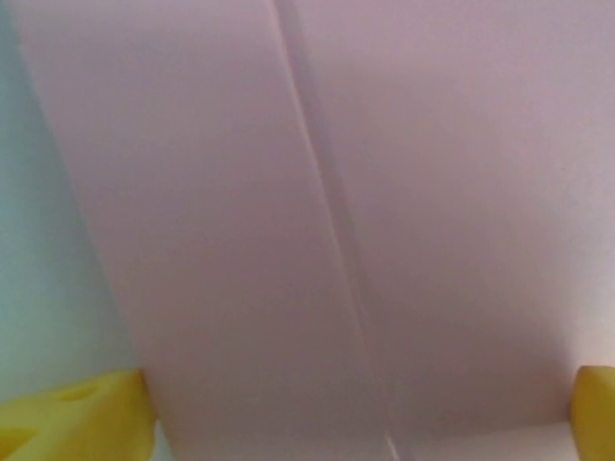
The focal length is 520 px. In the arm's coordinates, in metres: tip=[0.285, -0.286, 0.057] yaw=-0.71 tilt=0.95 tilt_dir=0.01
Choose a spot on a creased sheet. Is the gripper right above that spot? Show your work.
Creased sheet: pixel (454, 150)
Where the gripper would land: (351, 395)
Error right in the picture ≈ 0.005 m
Error up in the picture ≈ 0.042 m
Picture right, in the arm's axes = (cos(yaw), sin(yaw)) = (cos(-0.71), sin(-0.71)) = (0.758, -0.652)
Picture up, in the arm's axes = (-sin(yaw), cos(yaw)) = (0.652, 0.758)
Move = error right × picture right + error up × picture up = 0.005 × (0.758, -0.652) + 0.042 × (0.652, 0.758) = (0.031, 0.029) m
New position = tip + move = (0.285, -0.286) + (0.031, 0.029) = (0.316, -0.257) m
Distance to move = √(0.031² + 0.029²) = 0.042 m
Lined up (within 0.02 m)? 0.042 ≥ 0.02, so no
